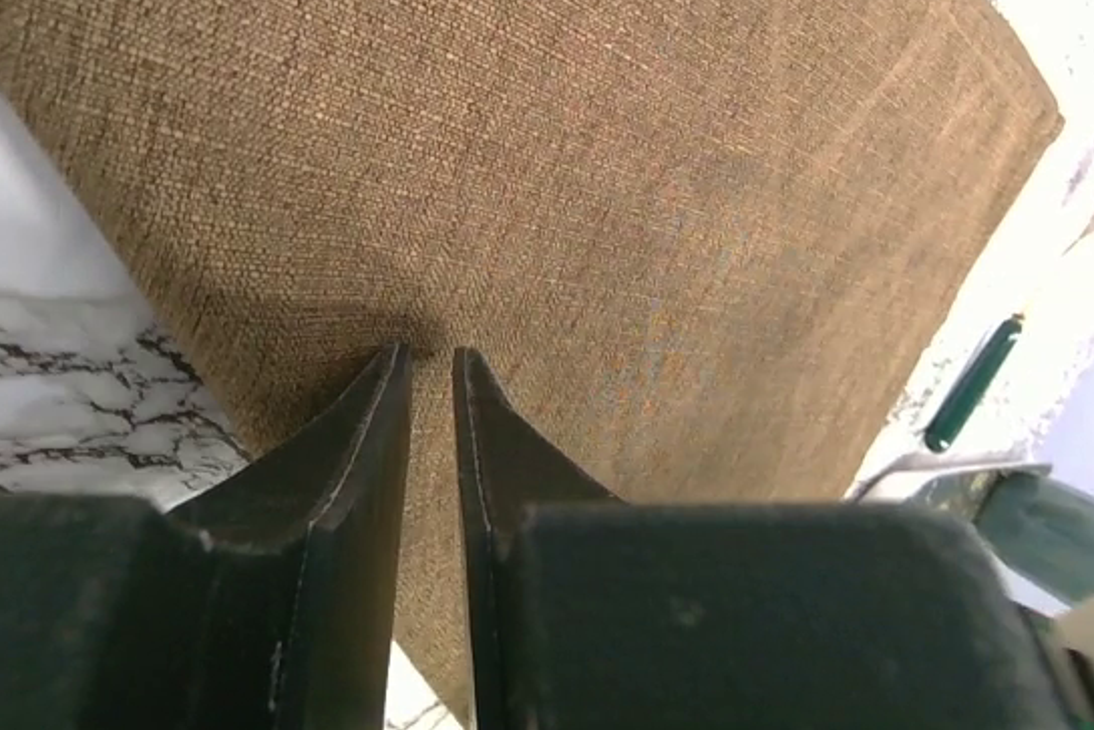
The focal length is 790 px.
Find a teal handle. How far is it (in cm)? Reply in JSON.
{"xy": [966, 395], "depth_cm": 42.1}
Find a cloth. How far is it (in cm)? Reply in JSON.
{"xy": [612, 83], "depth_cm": 15.4}
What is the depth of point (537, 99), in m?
0.145
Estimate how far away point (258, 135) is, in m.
0.114
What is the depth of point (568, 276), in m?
0.170
